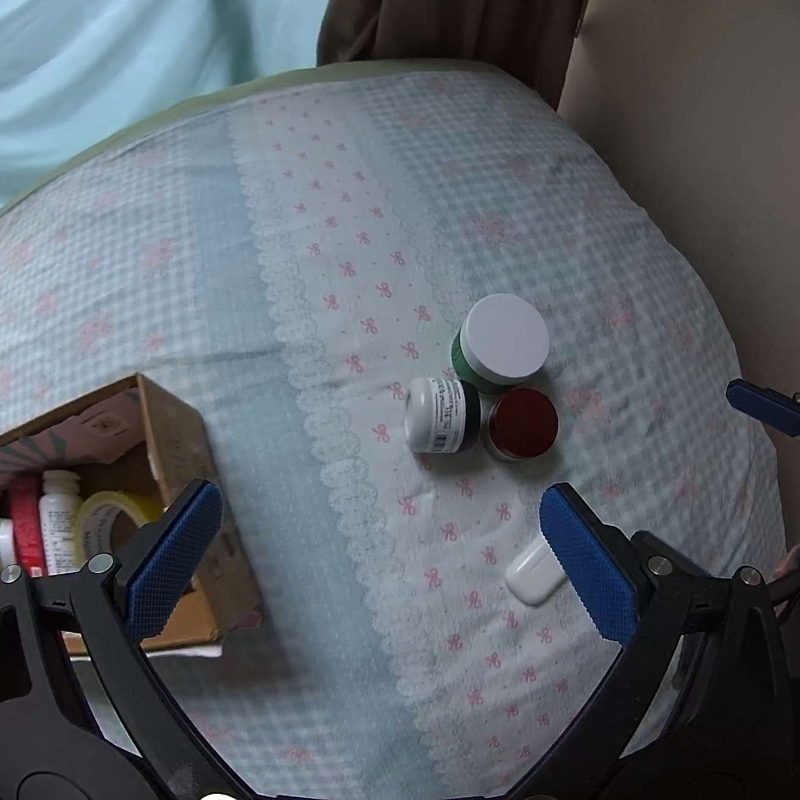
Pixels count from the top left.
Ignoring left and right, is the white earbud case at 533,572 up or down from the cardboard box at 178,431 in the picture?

Down

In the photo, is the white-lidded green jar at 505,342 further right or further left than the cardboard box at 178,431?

Right

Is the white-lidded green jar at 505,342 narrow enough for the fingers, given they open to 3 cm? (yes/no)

No

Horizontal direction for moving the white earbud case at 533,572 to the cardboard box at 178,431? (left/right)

Left

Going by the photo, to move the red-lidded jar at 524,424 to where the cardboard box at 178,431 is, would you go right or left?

Left

